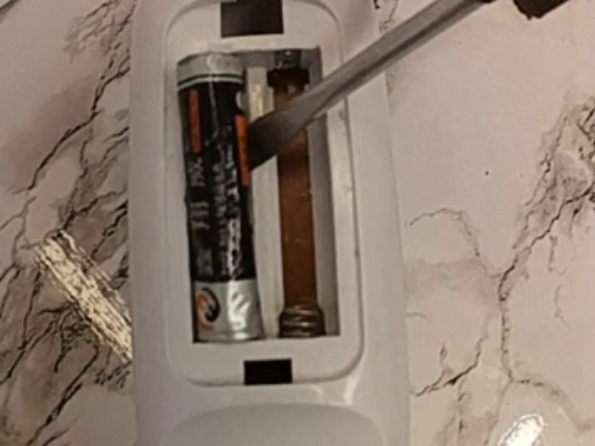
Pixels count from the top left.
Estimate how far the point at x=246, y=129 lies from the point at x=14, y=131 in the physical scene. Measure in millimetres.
139 mm

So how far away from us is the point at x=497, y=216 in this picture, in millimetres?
209 mm

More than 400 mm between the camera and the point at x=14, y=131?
Nope

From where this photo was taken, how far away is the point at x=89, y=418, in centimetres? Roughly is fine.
16 cm

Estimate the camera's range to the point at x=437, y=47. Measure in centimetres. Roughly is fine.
23 cm

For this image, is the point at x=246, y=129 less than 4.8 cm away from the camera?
Nope

